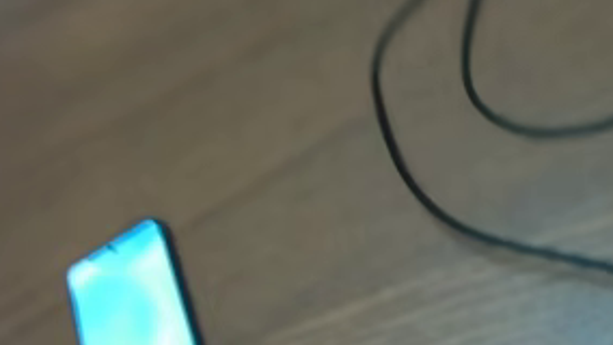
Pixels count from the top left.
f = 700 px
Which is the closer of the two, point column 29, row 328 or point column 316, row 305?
point column 316, row 305

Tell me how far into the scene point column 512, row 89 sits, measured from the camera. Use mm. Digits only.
415

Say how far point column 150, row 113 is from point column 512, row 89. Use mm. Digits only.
270

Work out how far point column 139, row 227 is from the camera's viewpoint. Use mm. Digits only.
482

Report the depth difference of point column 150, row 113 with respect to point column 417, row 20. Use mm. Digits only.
73

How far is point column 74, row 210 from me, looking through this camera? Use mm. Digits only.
533

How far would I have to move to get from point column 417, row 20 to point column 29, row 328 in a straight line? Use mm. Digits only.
333

